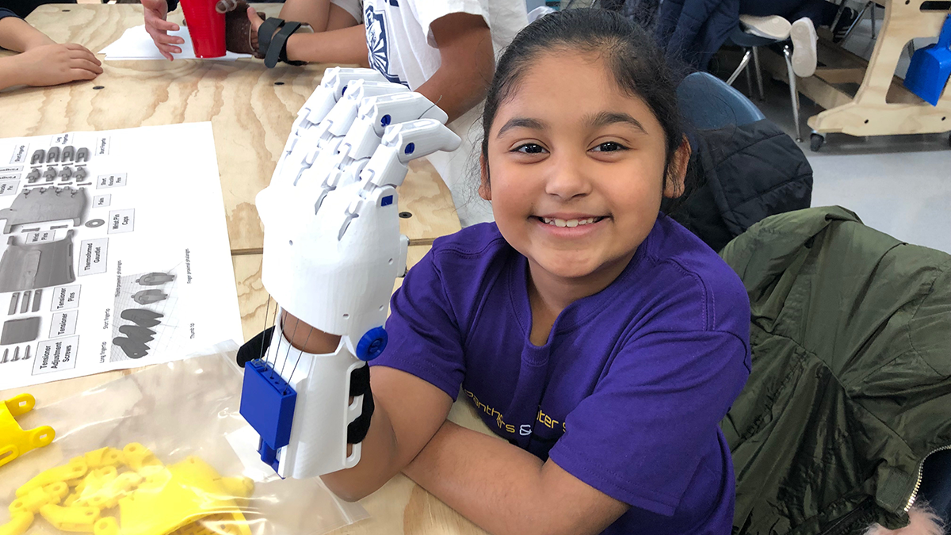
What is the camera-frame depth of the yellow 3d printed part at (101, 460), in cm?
58.3
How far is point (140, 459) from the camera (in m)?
0.582
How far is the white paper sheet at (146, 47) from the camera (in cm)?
153.6
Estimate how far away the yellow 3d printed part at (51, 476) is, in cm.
56.4
